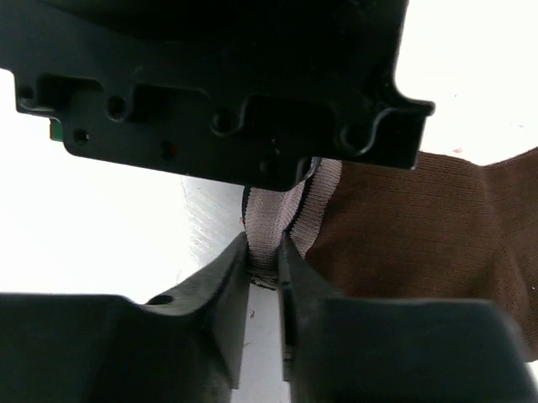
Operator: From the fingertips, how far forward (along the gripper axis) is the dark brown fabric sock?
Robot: 0.010 meters
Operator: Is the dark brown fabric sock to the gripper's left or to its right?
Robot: right
